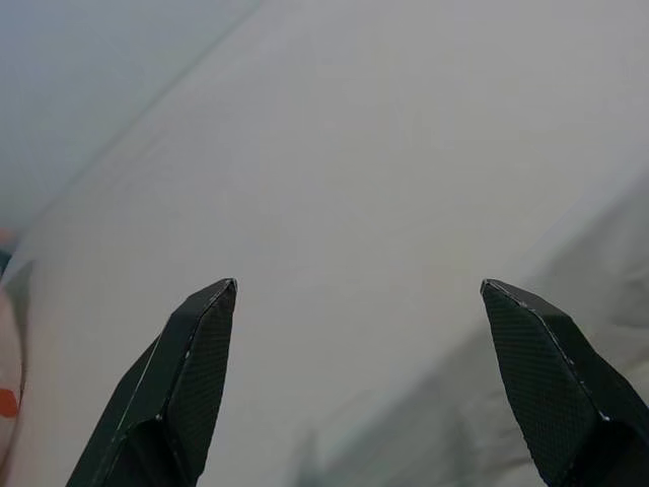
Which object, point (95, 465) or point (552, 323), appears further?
point (552, 323)

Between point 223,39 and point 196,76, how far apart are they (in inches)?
4.47

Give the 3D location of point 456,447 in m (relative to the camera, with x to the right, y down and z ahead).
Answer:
(0.069, 0.110, 0.214)

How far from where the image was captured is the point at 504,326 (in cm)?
9.9

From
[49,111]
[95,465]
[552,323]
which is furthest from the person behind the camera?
[49,111]

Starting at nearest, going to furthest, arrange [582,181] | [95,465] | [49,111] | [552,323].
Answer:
[95,465]
[552,323]
[582,181]
[49,111]

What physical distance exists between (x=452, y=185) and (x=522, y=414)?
183 mm

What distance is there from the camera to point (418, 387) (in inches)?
8.19

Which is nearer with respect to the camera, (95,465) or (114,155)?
(95,465)

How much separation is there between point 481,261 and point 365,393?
0.300 feet

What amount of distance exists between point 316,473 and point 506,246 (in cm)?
15.3

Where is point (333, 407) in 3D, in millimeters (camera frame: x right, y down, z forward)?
(4, 91, 220)

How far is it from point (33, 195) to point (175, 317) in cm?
98.8

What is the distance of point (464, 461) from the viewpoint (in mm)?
211

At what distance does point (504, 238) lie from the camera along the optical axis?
21.4 centimetres

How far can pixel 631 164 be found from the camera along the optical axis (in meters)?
0.201

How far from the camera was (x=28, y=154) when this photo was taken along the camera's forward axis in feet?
2.759

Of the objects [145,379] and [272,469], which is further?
[272,469]

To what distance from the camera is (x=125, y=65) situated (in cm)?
83.9

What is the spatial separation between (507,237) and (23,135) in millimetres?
952

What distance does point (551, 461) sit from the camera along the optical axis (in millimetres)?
77

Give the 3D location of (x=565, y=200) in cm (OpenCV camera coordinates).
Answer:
(12.2, -1.8, 20.8)

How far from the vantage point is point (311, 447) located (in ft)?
0.708
